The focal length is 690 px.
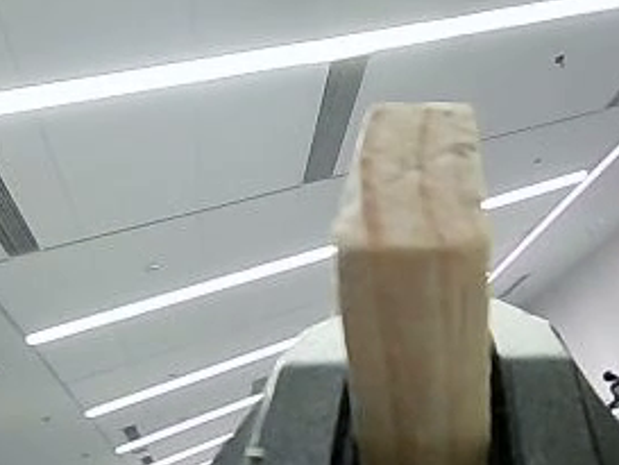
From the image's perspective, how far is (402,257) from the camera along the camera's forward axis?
0.061m

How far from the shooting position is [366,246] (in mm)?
62

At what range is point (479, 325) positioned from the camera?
0.205ft

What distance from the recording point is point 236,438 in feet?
0.235

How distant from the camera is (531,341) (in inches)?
2.98

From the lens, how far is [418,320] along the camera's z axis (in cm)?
6.3

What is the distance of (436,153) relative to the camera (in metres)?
0.071

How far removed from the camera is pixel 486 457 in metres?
0.067

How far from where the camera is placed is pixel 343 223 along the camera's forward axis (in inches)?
2.55
